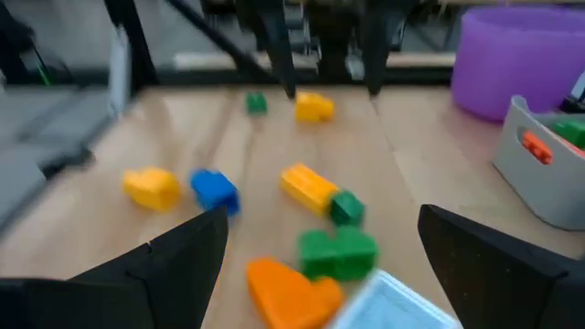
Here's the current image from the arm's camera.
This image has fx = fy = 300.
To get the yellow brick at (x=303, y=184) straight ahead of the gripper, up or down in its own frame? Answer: down
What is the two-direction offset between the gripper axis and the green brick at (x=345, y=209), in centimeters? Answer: right 3.7 cm; down 7.8 cm
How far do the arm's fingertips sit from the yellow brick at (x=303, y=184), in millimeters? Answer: approx. 206 mm
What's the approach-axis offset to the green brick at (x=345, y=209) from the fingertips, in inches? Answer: approx. 5.7 in
